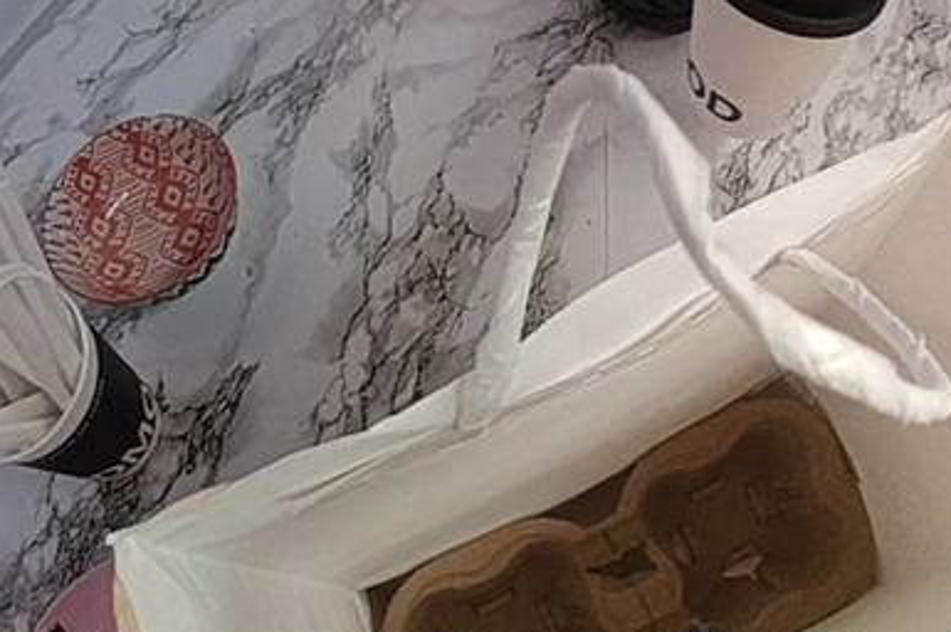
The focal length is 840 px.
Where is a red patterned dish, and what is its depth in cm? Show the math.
Position in the image: (142, 208)
Endpoints: (139, 119), (139, 302)
Span in the image = 302 - 119 = 183 px
Real span ≈ 10.6 cm
Distance from the camera = focal length × real span / span in the image = 840 × 10.6 / 183 = 48.7 cm
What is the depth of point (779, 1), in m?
0.287
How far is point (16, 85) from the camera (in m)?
0.583
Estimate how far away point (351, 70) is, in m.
0.520
